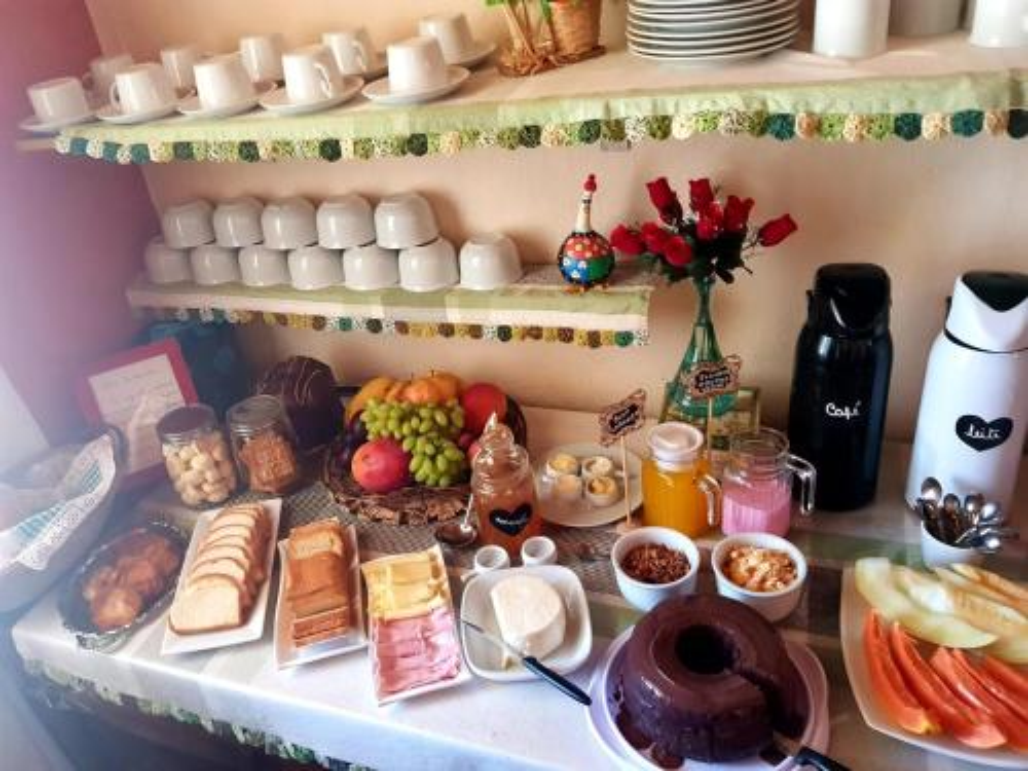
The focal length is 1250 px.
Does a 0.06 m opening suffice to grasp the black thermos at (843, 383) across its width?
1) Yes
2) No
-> 2
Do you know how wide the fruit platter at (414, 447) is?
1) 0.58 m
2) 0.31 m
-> 2
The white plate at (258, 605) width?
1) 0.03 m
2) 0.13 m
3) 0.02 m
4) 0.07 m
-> 2
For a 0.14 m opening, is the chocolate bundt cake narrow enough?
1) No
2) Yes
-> 1
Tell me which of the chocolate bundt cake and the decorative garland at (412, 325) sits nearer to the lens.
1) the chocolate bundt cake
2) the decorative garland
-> 1
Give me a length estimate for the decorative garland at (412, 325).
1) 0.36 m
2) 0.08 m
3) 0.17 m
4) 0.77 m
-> 4
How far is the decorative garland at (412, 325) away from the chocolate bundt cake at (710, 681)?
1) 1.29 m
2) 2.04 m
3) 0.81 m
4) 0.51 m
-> 3
